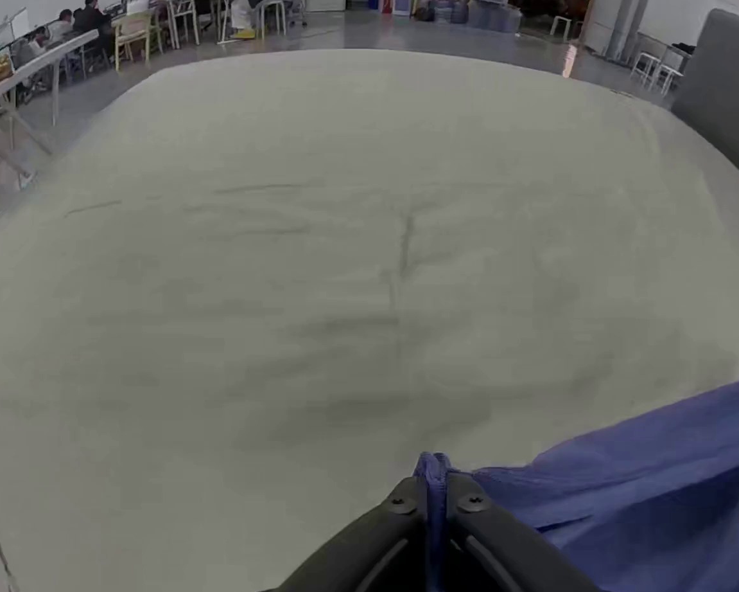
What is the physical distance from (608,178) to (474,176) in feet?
0.880

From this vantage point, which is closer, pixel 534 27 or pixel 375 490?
pixel 375 490

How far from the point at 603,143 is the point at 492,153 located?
318 millimetres

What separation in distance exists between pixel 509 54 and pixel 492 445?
4801 mm

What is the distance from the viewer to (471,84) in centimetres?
81.7

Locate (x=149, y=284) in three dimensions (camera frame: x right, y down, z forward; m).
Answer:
(-0.249, -0.016, 0.371)

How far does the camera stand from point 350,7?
543.7cm

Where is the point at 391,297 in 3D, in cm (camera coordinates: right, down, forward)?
(2.1, 0.1, 35.1)

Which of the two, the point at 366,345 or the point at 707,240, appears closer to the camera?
the point at 366,345

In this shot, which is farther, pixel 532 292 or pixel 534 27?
pixel 534 27

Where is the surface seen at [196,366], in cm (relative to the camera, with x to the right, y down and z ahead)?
(-15.6, 6.0, 30.4)

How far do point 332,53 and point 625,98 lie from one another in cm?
103.1

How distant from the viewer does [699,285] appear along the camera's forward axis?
363 mm

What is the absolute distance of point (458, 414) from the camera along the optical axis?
272 mm

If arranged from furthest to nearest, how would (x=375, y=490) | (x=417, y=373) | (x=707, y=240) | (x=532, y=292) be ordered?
(x=707, y=240), (x=532, y=292), (x=417, y=373), (x=375, y=490)

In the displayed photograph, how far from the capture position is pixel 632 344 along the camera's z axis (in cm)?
30.7

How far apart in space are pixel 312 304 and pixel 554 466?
0.838 ft

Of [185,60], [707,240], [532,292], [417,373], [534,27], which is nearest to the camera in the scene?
[417,373]

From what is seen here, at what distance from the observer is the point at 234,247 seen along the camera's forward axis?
1.327 ft

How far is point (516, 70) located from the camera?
0.988 metres

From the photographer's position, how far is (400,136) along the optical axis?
1.916ft

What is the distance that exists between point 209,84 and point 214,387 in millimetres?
927

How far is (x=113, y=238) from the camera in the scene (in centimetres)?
43.0
